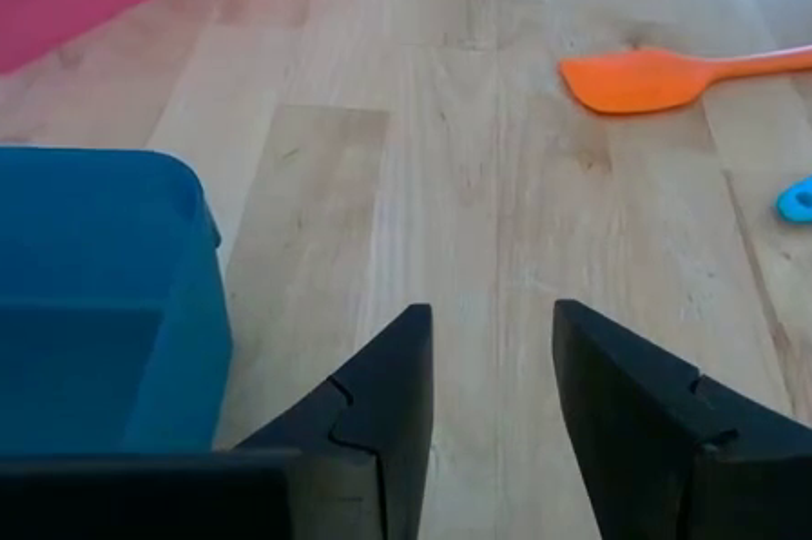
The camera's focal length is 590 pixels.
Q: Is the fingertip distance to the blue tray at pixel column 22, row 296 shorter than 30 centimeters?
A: Yes
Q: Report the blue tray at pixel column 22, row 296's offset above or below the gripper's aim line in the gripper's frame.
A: 3.3 centimeters down
